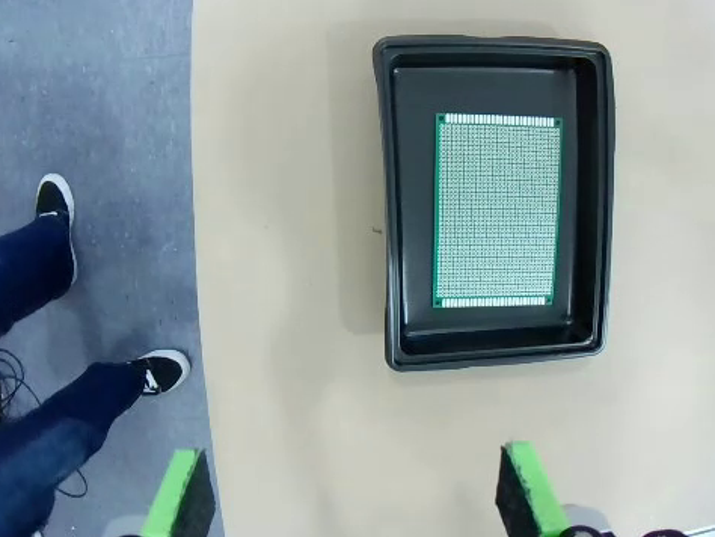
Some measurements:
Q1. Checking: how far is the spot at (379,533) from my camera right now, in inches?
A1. About 15.1 inches.

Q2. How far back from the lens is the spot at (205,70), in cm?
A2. About 30.4 centimetres.

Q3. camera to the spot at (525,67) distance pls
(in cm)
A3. About 30.1 centimetres.

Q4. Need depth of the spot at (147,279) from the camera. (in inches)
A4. About 49.0 inches.

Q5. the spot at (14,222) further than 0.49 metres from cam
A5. Yes.

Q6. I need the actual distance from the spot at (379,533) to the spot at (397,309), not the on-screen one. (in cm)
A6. About 19.4 centimetres.

